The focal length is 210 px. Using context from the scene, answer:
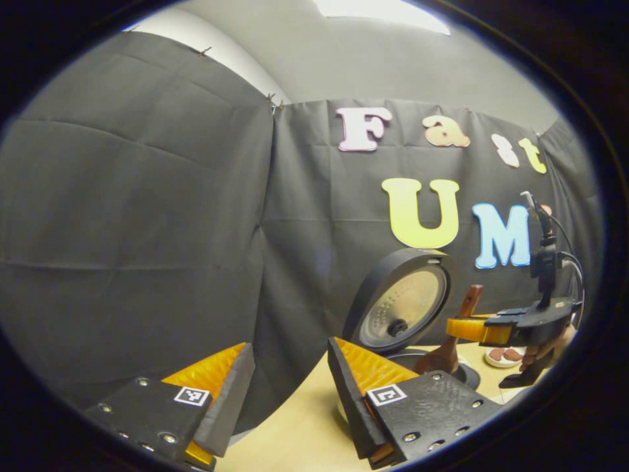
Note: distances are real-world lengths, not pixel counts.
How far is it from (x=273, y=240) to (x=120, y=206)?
2.139 ft

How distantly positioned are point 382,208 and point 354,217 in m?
0.13

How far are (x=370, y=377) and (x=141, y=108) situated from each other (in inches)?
32.98

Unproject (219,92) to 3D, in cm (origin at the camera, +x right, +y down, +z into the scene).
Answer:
(-41.2, -77.3, 68.4)

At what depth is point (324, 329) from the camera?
0.85 m

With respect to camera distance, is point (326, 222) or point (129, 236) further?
point (326, 222)

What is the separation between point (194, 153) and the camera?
60.0cm

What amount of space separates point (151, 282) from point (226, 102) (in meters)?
0.92

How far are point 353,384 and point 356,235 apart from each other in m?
0.79

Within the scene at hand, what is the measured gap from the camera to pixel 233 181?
786 mm

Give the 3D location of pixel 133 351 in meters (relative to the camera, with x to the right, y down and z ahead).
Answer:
(-0.496, 0.376, 0.331)

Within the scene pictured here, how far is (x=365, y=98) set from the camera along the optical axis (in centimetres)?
99.1

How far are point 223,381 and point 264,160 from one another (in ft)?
3.49

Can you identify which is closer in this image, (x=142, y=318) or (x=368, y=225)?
(x=142, y=318)

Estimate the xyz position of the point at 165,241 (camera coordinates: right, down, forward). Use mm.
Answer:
(-436, 17, 503)

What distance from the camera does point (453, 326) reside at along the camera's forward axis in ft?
0.76

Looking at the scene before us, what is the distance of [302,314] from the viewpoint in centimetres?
86.9

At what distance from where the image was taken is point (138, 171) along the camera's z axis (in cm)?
40.9

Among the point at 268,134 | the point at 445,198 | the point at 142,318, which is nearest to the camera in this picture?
the point at 142,318

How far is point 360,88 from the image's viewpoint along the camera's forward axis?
1.99m

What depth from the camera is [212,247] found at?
0.67m

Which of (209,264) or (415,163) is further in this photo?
(415,163)

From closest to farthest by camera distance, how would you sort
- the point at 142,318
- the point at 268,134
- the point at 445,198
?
the point at 142,318 < the point at 445,198 < the point at 268,134
